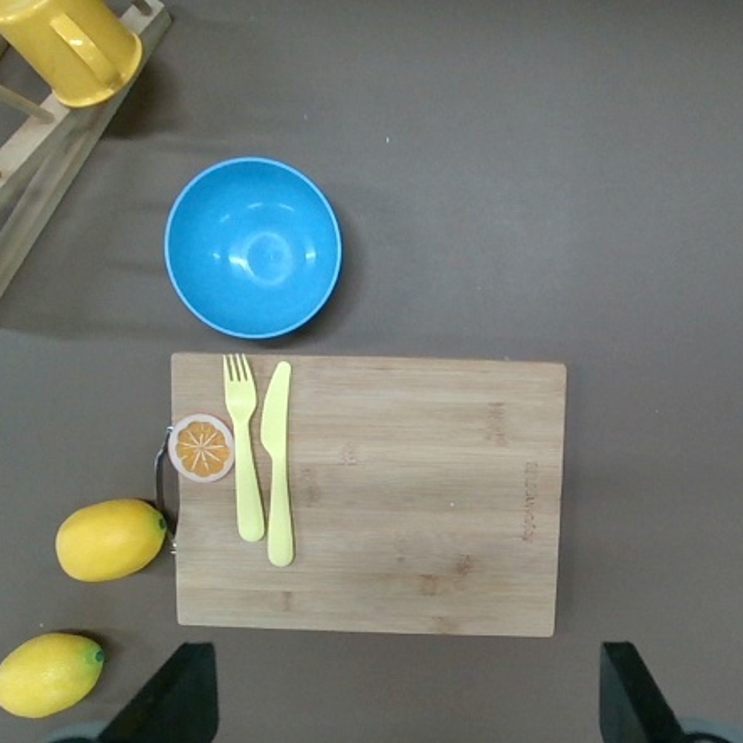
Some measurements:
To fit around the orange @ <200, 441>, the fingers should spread two inches.
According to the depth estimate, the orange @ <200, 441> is twenty-one inches from the camera.
